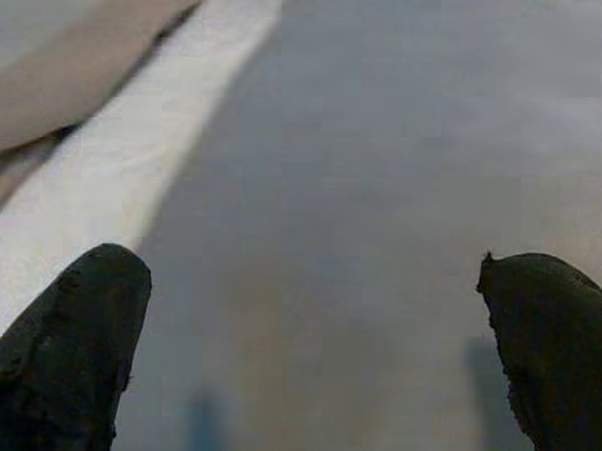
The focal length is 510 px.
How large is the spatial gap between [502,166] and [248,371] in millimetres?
102

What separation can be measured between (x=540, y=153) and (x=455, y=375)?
0.083 m

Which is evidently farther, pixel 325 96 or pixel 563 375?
pixel 325 96

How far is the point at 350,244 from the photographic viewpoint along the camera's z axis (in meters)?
0.153

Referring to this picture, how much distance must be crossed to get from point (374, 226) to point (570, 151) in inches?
2.87

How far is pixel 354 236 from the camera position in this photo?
0.506ft

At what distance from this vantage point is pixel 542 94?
0.190 meters

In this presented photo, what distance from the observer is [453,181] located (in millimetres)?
161

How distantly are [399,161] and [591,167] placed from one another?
0.201 feet

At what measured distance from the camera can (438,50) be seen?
20.8cm

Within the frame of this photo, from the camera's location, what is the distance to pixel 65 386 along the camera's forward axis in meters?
0.064

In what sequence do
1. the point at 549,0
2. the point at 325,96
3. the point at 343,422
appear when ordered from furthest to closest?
the point at 549,0 → the point at 325,96 → the point at 343,422

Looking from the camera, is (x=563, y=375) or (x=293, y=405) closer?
(x=563, y=375)

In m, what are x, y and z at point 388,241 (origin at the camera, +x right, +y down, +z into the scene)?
(0.026, 0.005, 0.151)

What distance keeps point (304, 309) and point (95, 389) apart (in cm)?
8.1

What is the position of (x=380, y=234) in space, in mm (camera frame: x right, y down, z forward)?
(24, 3, 153)

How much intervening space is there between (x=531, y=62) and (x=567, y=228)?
88mm

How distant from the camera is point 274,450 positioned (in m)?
0.133

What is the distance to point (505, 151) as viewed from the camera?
0.552ft

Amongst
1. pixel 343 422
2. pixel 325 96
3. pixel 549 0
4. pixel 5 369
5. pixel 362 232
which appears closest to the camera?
pixel 5 369

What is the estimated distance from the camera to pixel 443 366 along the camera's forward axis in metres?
0.129

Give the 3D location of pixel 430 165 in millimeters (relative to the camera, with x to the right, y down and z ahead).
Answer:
(42, -20, 166)

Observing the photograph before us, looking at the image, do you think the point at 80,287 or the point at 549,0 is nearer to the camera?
the point at 80,287
